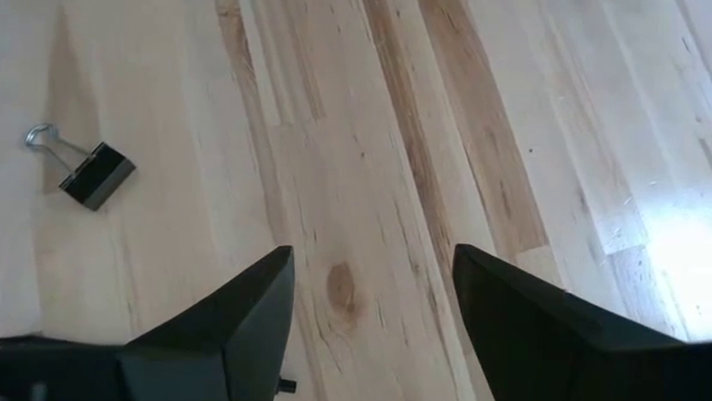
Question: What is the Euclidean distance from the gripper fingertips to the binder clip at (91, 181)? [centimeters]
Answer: 17.1 centimeters from the fingertips.

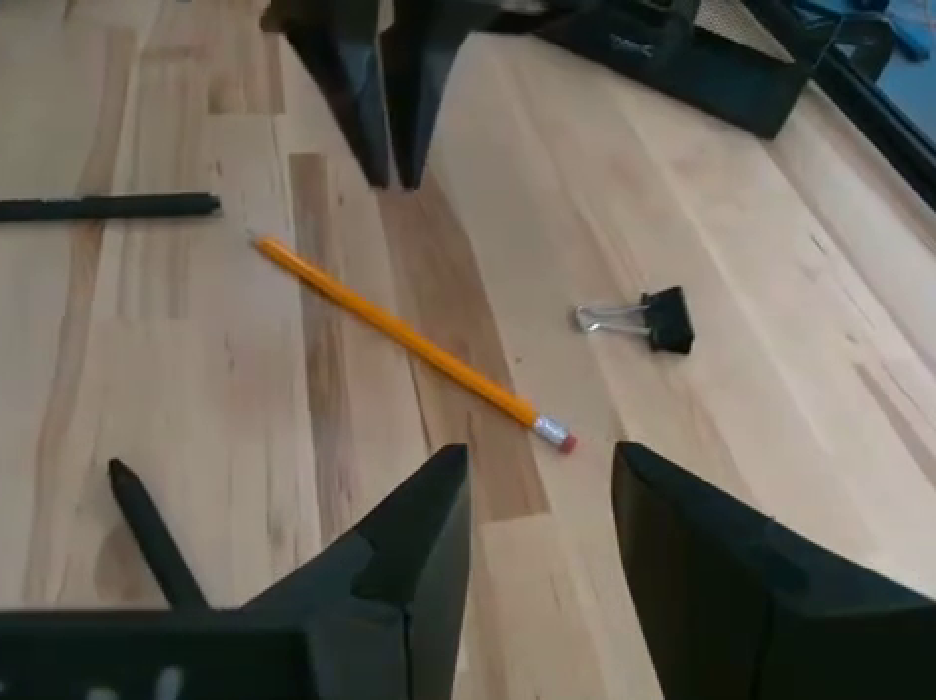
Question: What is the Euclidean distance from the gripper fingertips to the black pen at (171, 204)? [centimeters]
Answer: 27.5 centimeters from the fingertips.

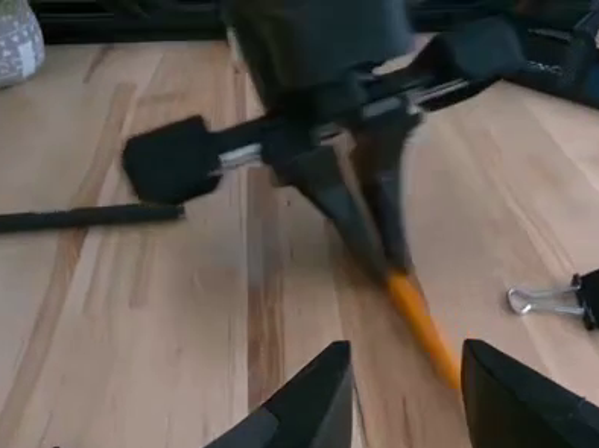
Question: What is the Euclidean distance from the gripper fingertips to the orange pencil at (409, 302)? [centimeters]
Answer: 12.9 centimeters from the fingertips.

